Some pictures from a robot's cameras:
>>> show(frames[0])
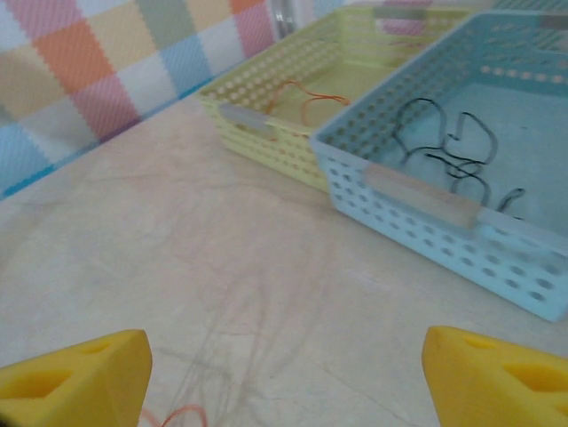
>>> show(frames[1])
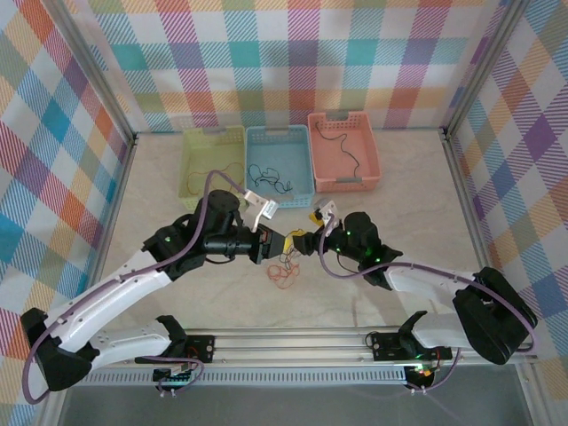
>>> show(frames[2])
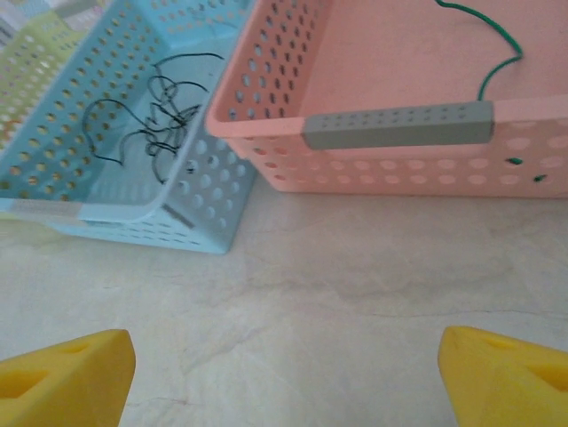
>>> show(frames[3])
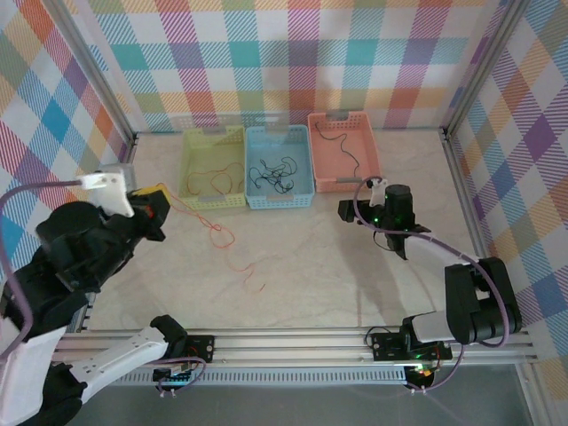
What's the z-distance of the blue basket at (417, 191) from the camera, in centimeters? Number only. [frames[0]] 21.7
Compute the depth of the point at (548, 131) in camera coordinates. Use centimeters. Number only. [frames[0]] 34.6
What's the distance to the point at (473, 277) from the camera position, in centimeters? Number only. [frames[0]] 24.7
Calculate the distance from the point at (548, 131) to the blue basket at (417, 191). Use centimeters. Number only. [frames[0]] 23.4
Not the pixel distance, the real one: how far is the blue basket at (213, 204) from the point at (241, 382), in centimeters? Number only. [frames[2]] 11.1
